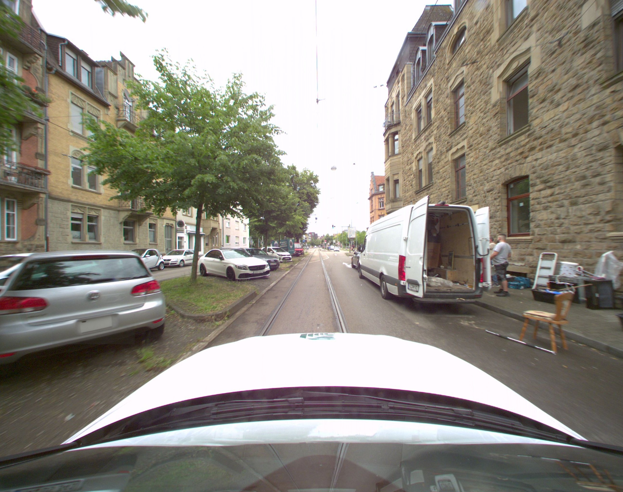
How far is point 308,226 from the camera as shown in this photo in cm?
3382

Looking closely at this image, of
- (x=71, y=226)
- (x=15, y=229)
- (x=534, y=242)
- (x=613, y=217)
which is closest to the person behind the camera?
(x=613, y=217)

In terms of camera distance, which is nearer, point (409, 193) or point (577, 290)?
point (577, 290)

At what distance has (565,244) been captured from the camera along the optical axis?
619 centimetres

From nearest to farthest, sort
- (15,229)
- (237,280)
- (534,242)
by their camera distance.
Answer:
(534,242) < (237,280) < (15,229)

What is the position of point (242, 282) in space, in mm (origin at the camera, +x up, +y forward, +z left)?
(-1368, 8572, 2685)

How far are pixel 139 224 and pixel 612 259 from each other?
85.7ft

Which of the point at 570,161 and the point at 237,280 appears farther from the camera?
the point at 237,280

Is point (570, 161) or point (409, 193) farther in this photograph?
point (409, 193)

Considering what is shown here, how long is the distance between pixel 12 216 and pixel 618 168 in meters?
22.9

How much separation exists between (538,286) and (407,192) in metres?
11.9

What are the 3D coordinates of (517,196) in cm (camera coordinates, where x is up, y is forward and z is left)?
(165, 801, -694)

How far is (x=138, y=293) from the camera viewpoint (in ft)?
11.0

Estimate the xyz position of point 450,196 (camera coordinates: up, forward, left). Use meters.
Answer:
(2.36, 11.54, -6.68)

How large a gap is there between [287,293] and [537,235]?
7.89 metres

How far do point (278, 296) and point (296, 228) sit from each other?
695 inches

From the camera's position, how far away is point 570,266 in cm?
603

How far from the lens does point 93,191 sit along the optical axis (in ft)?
51.7

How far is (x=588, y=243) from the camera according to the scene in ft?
18.6

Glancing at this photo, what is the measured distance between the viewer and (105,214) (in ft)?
54.7

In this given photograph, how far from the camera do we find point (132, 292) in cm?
326

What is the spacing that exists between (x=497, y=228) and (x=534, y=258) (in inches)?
69.1

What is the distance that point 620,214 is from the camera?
5229 millimetres
